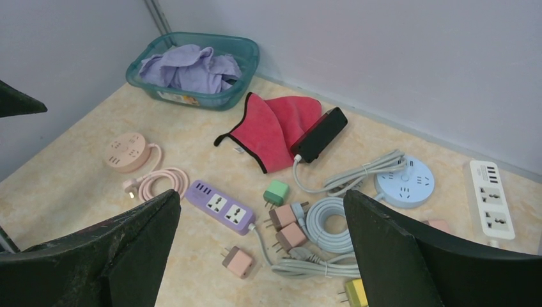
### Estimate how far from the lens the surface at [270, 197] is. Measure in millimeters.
Looks like 573 mm.

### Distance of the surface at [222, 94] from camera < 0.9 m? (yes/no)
yes

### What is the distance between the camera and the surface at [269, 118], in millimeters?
It's 674 mm away.

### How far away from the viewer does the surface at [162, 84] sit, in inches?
I'd estimate 30.7 in.

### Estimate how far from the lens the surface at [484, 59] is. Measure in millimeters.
Close to 472 mm.

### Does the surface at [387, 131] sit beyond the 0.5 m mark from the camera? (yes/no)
yes

